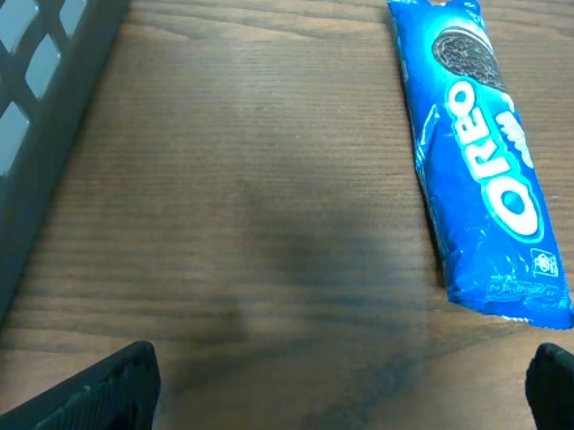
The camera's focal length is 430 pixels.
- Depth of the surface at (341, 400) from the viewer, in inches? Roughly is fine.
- About 7 in
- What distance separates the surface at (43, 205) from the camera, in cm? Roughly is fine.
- About 20 cm
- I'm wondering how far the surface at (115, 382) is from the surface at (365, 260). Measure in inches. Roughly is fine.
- About 5 in
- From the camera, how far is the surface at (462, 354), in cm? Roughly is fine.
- About 17 cm
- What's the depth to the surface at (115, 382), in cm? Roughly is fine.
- About 8 cm
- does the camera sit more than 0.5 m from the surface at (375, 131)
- No
